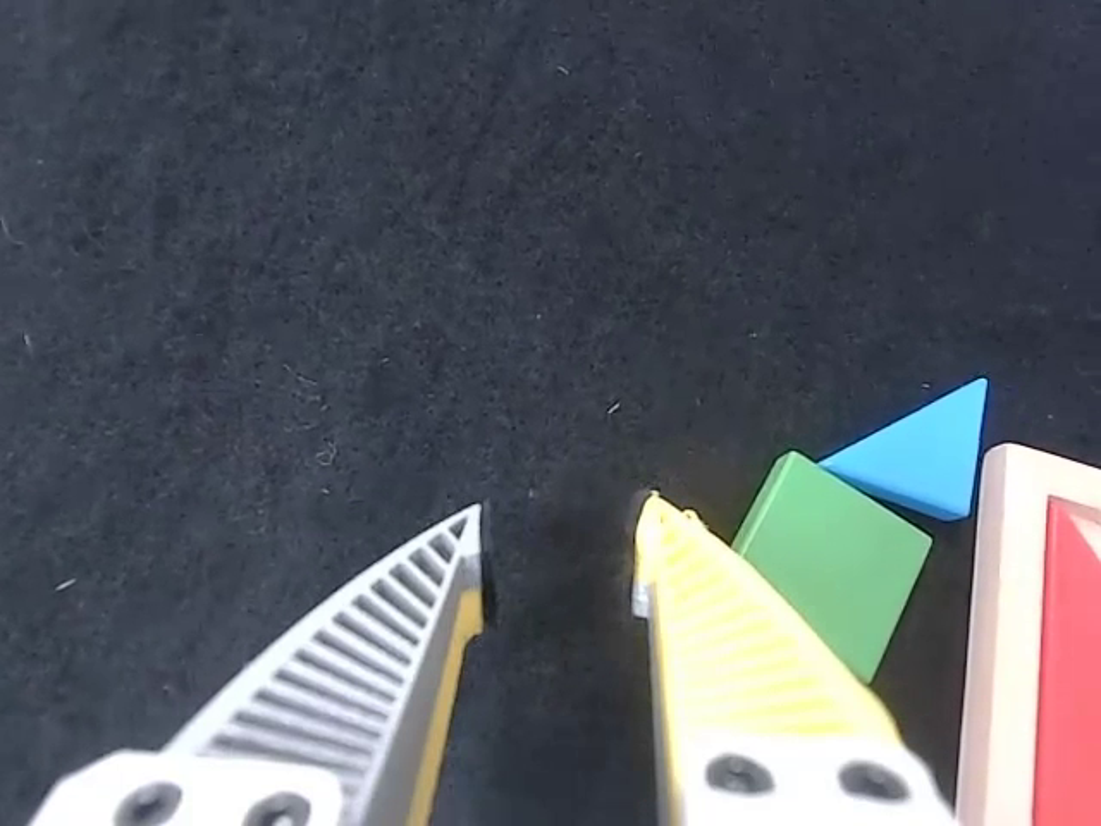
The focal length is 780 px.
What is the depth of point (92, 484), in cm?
15.7
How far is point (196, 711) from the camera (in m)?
0.15
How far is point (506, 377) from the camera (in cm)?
17.4
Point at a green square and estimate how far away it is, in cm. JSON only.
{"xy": [833, 558], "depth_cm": 15.9}
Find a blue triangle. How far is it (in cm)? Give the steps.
Pixel: (922, 449)
Opposite edges: (902, 419), (954, 519)
Apparent size = √((954 - 902)² + (519 - 419)²) = 113 px
True size ≈ 2.4 cm
Depth = focal length · true size / apparent size = 780 · 2.4 / 113 = 16.6 cm
